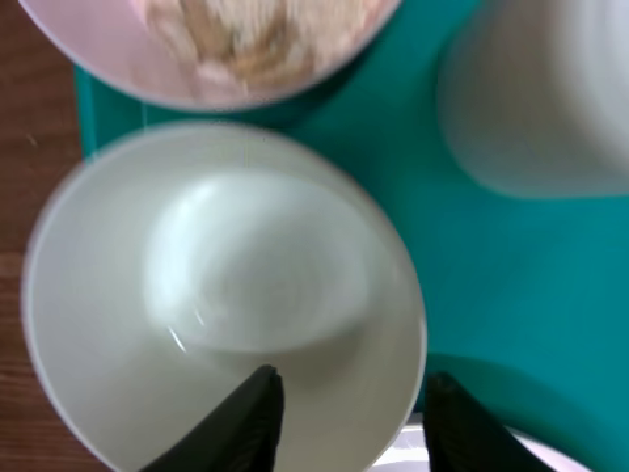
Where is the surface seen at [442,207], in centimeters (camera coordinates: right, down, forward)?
(4.8, -1.0, 15.5)

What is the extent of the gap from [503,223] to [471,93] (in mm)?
59

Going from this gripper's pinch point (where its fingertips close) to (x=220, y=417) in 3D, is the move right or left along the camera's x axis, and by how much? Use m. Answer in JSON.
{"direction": "left", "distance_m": 0.023}

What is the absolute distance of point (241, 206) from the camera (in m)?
0.152

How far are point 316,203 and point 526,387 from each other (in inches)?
4.37

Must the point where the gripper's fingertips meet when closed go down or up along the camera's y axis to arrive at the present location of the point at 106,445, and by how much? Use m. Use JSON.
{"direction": "down", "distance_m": 0.032}

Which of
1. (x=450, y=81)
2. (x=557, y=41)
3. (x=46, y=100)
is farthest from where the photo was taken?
(x=46, y=100)

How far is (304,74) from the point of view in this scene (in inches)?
5.44

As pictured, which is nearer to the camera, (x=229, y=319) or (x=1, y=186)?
(x=229, y=319)

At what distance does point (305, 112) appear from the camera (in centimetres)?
15.6

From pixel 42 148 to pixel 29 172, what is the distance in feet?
0.038

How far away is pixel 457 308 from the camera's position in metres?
0.160

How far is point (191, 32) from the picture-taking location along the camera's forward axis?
145 millimetres

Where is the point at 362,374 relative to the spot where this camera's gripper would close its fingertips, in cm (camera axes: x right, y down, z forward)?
(0.8, 1.1, 4.4)

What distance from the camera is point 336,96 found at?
15.4 cm

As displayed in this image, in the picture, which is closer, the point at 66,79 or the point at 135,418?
the point at 135,418

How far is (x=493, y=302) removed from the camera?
158 millimetres

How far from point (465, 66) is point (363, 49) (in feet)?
0.142

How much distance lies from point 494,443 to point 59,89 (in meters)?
0.190

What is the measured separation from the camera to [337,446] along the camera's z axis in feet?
0.427

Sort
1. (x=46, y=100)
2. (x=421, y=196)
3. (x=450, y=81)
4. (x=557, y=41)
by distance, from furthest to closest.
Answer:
(x=46, y=100) → (x=421, y=196) → (x=450, y=81) → (x=557, y=41)

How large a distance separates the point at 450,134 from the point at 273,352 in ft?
0.333

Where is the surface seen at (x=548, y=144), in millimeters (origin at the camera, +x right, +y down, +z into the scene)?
(48, -19, 83)

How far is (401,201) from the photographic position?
0.157 meters

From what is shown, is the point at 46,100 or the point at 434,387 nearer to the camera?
the point at 434,387

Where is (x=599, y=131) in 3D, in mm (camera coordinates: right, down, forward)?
(49, -18, 69)

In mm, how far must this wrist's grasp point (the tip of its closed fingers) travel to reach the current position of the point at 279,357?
70
